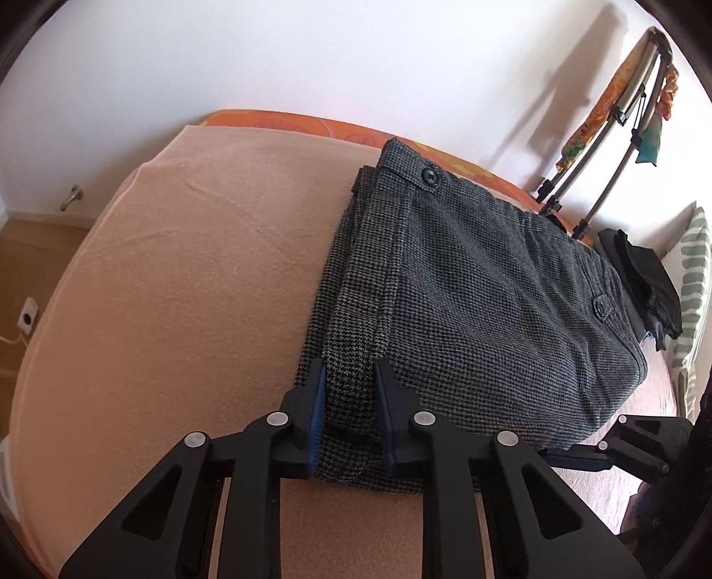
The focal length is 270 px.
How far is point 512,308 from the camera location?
0.164m

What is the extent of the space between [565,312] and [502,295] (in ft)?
0.281

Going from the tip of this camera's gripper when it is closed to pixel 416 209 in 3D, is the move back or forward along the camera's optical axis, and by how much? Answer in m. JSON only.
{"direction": "forward", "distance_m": 0.058}

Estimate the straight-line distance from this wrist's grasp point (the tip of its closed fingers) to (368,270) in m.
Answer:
0.052

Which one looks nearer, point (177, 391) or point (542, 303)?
point (177, 391)

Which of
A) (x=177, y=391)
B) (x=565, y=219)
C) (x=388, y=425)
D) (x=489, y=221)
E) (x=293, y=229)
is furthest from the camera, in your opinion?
(x=565, y=219)

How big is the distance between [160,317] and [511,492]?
0.161 meters

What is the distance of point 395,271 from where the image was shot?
0.147 m

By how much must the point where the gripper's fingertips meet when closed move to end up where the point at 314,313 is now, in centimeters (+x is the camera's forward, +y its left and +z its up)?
(1.0, 2.0, 2.6)

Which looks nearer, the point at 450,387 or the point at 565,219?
the point at 450,387

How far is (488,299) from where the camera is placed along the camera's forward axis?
0.162 metres

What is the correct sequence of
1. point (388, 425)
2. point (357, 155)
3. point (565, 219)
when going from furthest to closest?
point (565, 219)
point (357, 155)
point (388, 425)

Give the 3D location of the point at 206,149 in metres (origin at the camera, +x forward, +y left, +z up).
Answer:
(0.213, 0.145, 0.146)

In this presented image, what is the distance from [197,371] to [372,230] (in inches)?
4.90

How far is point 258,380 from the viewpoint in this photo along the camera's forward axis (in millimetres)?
116

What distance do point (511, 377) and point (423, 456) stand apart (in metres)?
0.091

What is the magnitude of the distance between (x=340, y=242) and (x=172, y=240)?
11.2 centimetres

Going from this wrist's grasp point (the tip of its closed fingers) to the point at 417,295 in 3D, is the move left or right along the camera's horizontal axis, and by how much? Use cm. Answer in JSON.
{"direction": "right", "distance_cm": 3.5}

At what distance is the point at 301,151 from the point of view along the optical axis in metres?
0.245

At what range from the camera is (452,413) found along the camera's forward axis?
0.374ft

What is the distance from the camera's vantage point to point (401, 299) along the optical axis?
140mm

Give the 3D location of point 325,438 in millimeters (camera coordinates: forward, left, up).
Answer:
(102, 11, -58)

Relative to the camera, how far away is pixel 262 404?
0.110 meters

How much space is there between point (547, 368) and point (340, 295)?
0.138m

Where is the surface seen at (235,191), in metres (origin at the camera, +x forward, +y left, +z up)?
(0.185, 0.091, 0.081)

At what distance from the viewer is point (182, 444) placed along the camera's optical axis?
6.1cm

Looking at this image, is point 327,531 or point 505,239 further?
point 505,239
